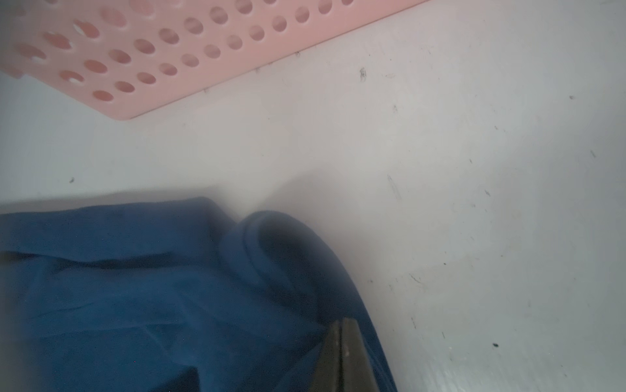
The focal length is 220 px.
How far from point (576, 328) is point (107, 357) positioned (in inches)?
9.60

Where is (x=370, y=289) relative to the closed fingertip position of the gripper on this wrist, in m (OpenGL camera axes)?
(0.025, 0.005, -0.028)

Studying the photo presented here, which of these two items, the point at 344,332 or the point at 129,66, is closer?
the point at 344,332

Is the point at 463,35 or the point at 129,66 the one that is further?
the point at 463,35

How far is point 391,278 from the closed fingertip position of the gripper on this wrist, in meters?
0.047

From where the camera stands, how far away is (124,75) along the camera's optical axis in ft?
0.412

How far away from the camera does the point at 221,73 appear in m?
0.147

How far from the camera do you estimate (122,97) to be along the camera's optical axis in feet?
0.456

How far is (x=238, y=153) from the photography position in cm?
14.7

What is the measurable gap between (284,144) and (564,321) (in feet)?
0.574

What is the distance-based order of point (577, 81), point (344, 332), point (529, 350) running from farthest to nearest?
point (577, 81)
point (529, 350)
point (344, 332)

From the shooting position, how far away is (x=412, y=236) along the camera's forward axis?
125mm

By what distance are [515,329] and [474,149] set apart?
0.302 feet

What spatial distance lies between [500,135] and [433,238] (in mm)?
72

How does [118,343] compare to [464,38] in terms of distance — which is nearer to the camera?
[118,343]

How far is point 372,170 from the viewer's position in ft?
0.444

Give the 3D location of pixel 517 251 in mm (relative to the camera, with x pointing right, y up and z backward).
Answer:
(108, -26, -118)

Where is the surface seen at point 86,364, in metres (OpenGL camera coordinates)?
(-0.126, -0.083, -0.119)

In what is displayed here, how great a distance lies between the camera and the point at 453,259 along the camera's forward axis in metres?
0.121

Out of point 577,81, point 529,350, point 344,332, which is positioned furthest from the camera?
point 577,81

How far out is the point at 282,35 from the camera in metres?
0.138

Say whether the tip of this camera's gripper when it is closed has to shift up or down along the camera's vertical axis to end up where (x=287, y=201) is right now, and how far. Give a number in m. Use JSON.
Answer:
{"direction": "up", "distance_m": 0.050}

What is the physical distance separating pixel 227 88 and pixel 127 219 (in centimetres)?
10.1

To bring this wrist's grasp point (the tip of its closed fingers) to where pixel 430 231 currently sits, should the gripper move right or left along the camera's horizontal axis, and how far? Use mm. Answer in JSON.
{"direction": "right", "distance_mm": 59}

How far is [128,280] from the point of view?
112mm

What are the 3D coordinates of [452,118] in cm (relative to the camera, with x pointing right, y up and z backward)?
(8.4, 4.7, -13.6)

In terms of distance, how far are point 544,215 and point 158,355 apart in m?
0.220
